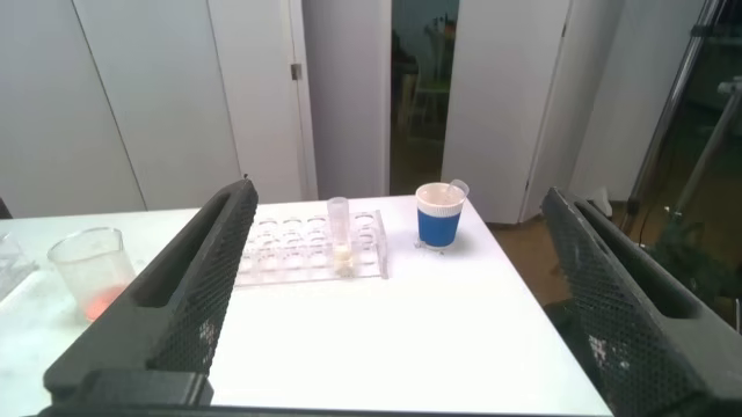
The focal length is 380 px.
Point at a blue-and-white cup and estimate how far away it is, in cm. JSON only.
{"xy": [442, 197], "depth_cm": 60.6}
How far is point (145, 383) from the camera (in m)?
0.061
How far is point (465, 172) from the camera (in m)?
1.751
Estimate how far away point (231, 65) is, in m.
1.254
